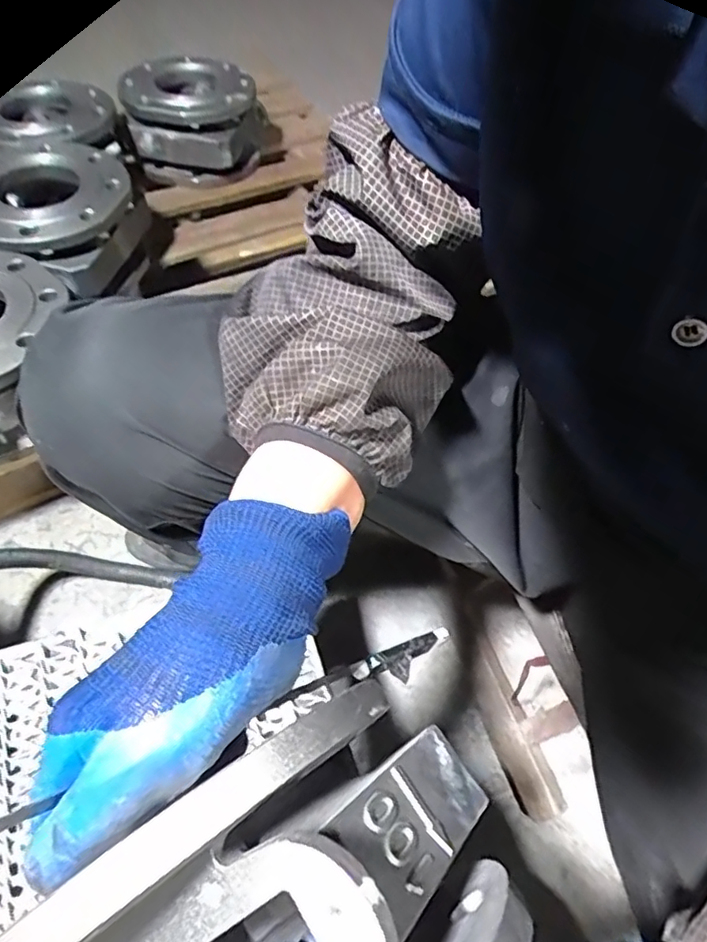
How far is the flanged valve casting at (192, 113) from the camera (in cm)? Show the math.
Opposite edges: (125, 121), (268, 121)
Real size ≈ 23.0 cm
Apparent size = 268 − 125 = 143 px
Focal length ≈ 580 px
Depth = focal length × real size ÷ apparent size = 580 × 23.0 ÷ 143 = 93.3 cm
